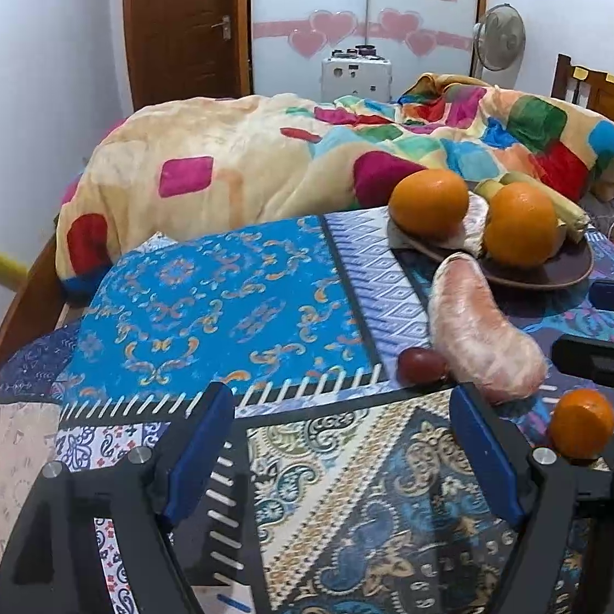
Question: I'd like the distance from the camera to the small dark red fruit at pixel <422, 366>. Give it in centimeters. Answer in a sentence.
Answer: The small dark red fruit at pixel <422, 366> is at a depth of 17.0cm.

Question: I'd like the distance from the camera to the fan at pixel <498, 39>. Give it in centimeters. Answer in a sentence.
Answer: The fan at pixel <498, 39> is at a depth of 123.1cm.

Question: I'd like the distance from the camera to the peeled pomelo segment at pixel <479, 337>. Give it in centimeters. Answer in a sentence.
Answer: The peeled pomelo segment at pixel <479, 337> is at a depth of 16.8cm.

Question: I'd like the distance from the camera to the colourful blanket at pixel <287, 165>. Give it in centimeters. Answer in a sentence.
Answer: The colourful blanket at pixel <287, 165> is at a depth of 49.8cm.

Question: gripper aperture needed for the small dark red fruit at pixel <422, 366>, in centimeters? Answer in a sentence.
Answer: The breadth of the small dark red fruit at pixel <422, 366> is about 2.7cm.

